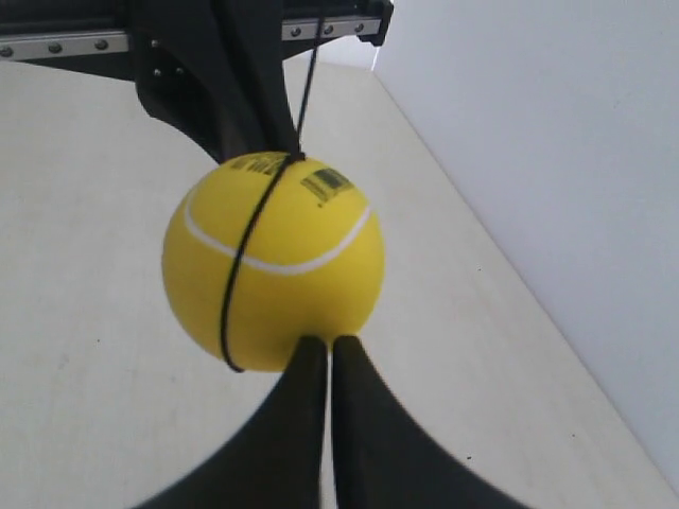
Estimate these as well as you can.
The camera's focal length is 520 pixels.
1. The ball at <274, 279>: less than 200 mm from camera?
Yes
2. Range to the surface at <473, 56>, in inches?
23.3 in
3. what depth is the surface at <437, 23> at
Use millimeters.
674 mm
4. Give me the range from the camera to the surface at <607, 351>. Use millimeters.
401 mm
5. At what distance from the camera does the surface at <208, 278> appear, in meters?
0.113 m
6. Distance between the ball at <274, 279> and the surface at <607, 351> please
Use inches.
14.7 in
